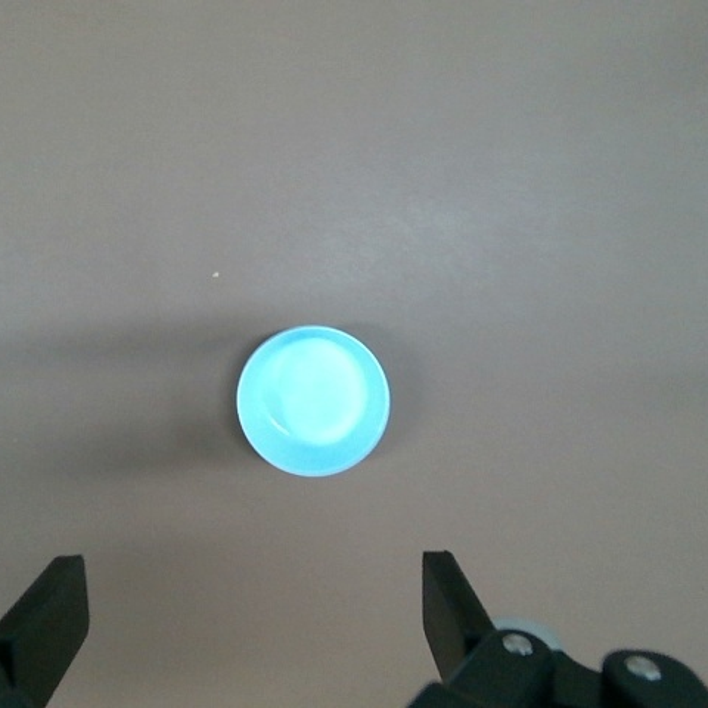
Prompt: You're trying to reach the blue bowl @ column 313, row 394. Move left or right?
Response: Right.

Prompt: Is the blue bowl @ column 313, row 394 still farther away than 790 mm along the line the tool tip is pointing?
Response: No.

